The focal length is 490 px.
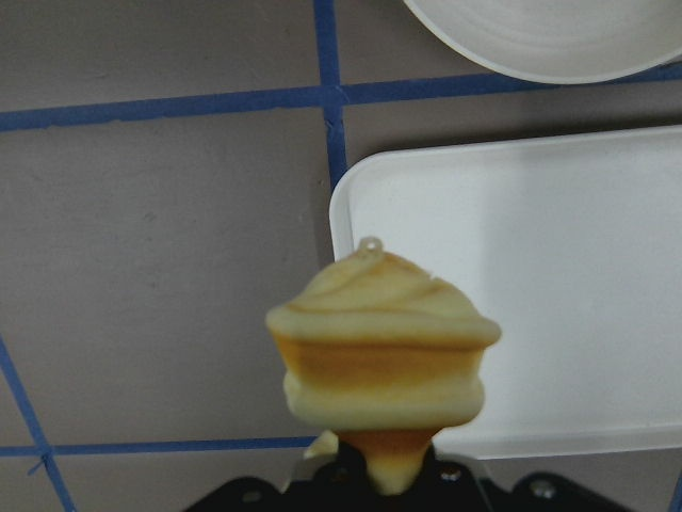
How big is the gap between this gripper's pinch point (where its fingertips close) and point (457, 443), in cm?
21.5

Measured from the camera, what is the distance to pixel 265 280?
0.301 m

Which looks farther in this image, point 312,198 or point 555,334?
point 555,334

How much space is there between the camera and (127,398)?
1.130 ft

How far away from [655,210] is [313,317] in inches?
9.60

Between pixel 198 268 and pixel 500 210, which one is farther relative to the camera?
pixel 198 268

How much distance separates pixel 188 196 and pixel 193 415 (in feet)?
0.538

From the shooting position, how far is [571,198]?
0.271m

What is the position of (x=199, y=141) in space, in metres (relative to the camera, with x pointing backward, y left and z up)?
(-0.265, 0.079, 0.060)

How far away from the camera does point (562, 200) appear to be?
0.272 metres

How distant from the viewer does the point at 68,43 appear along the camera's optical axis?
0.806ft

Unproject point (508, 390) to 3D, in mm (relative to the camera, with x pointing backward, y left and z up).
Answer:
(-330, -108, -93)

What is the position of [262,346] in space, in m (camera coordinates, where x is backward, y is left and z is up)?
(-0.322, 0.055, -0.061)

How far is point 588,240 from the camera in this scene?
0.282 meters

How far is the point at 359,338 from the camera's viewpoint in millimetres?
110

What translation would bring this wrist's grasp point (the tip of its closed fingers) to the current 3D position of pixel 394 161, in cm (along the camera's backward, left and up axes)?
(-10.5, -1.5, 10.9)

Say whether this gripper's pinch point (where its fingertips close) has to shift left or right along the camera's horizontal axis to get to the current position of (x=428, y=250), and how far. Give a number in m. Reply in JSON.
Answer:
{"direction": "right", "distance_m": 0.037}

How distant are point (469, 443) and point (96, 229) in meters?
0.284

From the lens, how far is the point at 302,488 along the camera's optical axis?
0.111 meters

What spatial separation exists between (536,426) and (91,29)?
36.1 cm

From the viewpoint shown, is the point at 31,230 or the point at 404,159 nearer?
the point at 404,159

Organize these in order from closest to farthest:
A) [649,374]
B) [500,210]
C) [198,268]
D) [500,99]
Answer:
[500,99], [500,210], [198,268], [649,374]

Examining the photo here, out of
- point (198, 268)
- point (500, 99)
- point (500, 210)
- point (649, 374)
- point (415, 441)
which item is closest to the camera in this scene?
point (415, 441)

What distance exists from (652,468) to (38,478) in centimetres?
46.5

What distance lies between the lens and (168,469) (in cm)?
37.3

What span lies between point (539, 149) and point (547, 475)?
19.3 centimetres

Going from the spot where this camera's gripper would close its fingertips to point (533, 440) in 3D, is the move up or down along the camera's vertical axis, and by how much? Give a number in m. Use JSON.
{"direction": "down", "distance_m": 0.072}
